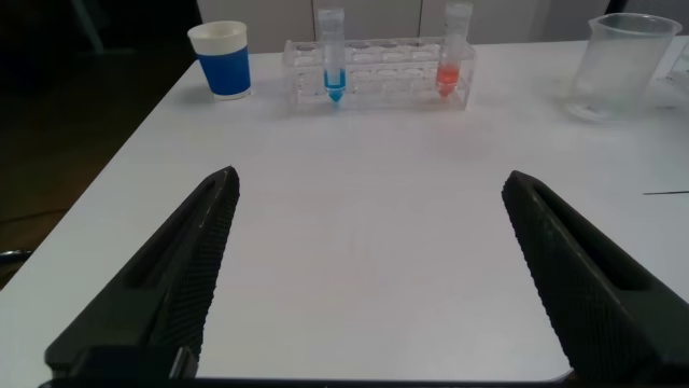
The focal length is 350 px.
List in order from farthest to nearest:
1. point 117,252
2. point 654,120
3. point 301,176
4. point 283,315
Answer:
1. point 654,120
2. point 301,176
3. point 117,252
4. point 283,315

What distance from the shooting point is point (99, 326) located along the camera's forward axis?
0.07 m

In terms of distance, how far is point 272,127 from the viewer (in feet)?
1.45

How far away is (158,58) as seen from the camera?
2.74 m

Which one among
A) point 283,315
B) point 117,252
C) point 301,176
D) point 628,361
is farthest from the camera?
point 301,176

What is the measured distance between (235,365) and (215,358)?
0.01m

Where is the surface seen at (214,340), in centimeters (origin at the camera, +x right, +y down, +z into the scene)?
(-8.4, 10.0, 23.6)

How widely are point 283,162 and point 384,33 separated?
43.50 inches

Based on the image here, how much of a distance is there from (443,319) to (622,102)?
374 mm

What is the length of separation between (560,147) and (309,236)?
0.30m

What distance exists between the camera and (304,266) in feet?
0.91

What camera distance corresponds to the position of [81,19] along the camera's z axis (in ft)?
9.21

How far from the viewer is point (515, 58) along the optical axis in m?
0.58

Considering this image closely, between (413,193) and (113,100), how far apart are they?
8.265 feet

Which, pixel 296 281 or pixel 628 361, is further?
pixel 296 281

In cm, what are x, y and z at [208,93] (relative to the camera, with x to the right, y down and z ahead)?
(-19.8, -15.1, 52.7)

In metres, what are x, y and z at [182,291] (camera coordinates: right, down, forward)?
(-0.035, 0.022, 0.077)

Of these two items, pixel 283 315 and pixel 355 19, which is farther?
pixel 355 19

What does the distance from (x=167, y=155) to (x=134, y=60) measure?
2.92 meters

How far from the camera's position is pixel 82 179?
5.360 ft

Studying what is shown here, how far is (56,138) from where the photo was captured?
1.93 m

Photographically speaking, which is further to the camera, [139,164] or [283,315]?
[139,164]

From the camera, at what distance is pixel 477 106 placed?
46.4 centimetres
